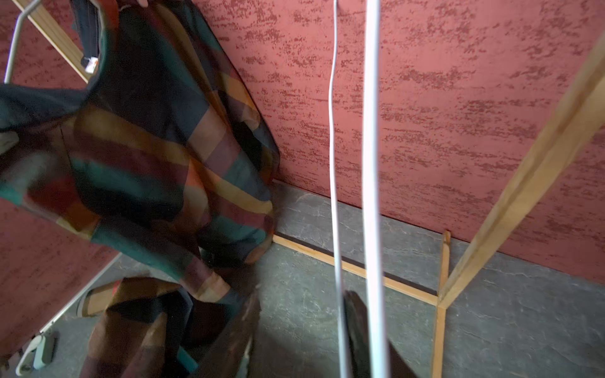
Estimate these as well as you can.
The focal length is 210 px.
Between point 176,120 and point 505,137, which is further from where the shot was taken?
Point 176,120
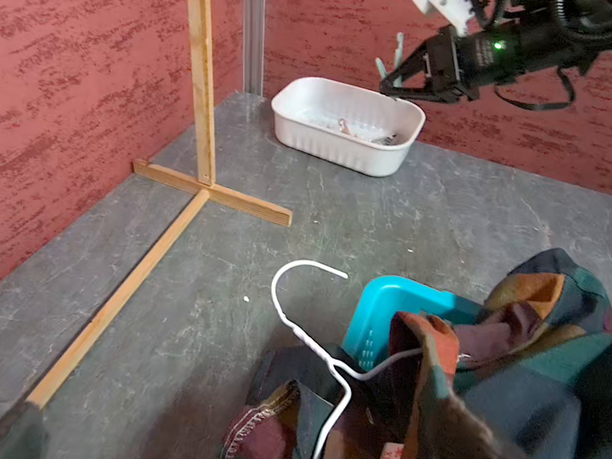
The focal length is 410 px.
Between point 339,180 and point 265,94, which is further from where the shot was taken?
Point 265,94
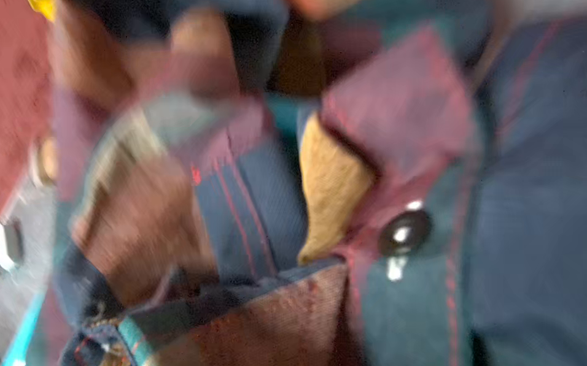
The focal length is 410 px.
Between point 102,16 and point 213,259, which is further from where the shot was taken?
Point 102,16
